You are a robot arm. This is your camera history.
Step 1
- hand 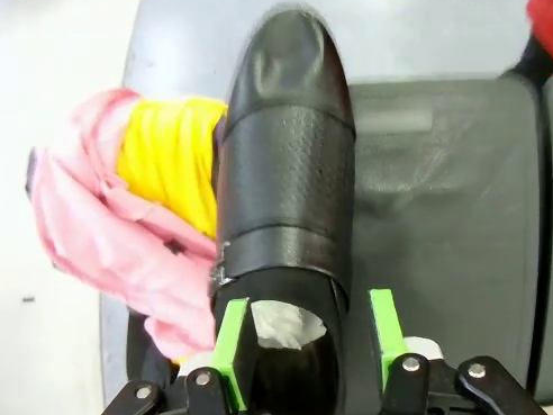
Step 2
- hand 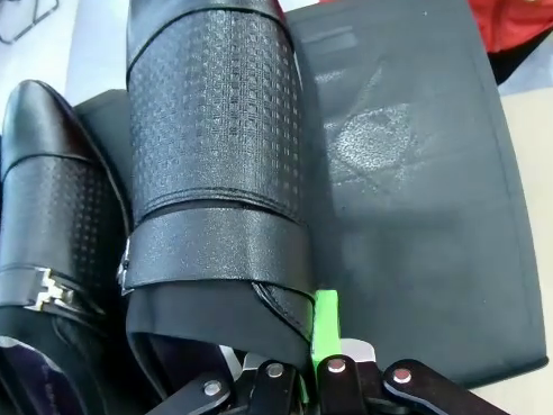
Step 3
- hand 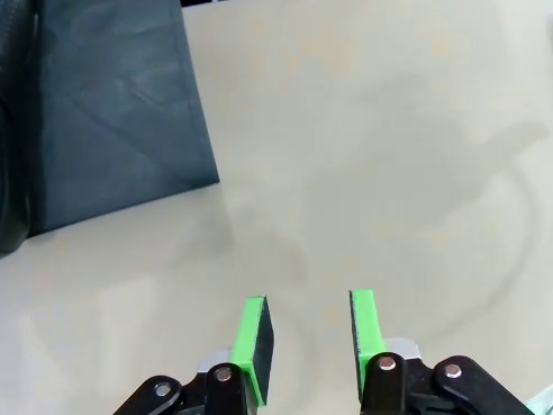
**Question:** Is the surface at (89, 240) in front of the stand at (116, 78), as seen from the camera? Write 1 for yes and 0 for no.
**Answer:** 0

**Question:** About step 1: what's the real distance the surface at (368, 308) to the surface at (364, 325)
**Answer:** ~13 millimeters

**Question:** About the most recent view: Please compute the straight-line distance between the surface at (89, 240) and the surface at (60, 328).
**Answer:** ~100 millimeters

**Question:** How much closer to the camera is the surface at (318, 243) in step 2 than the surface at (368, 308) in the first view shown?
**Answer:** 40 millimeters

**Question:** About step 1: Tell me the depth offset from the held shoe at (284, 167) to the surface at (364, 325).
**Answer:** ~61 millimeters

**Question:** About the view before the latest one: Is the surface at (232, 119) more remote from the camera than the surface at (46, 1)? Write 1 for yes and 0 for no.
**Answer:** 0

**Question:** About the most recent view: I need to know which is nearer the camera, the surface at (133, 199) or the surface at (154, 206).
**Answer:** The surface at (133, 199)

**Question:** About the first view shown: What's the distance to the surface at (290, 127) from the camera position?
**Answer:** ~224 millimeters

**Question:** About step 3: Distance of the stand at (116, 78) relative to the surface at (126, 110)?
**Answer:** ~29 millimeters

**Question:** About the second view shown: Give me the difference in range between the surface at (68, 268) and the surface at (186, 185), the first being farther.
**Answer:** ~80 millimeters

